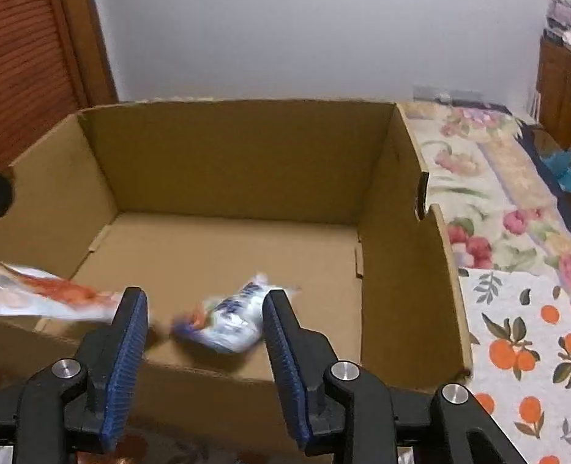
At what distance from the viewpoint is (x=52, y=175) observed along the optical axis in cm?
28.8

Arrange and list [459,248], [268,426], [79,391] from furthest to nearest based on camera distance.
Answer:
1. [459,248]
2. [268,426]
3. [79,391]

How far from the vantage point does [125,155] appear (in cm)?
34.5

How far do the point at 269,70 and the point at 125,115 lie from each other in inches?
69.92

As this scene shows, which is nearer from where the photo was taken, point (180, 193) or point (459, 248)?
point (180, 193)

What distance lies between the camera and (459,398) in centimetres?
7.6

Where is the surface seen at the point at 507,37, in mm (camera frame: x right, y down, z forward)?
(1254, -961, 1566)

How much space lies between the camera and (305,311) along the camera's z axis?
28.8 centimetres

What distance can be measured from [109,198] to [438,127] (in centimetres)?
107.8

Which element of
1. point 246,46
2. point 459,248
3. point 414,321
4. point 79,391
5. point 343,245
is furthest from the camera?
point 246,46

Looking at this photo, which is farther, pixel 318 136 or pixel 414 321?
pixel 318 136

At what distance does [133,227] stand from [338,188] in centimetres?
21.3

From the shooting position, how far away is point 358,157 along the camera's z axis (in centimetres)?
32.0

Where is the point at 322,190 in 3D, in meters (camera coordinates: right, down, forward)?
(0.034, -0.038, 0.345)

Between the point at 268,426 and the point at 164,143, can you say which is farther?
the point at 164,143

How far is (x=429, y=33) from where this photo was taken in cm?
165.6

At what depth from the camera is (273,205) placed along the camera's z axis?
0.362m

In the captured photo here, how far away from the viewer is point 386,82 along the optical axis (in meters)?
1.874

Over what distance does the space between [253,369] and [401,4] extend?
1.906m

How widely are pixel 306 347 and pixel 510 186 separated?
1001mm

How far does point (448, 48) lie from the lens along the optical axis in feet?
5.532

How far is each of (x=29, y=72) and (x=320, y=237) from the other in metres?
1.011

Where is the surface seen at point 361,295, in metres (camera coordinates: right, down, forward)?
(0.062, 0.051, 0.300)
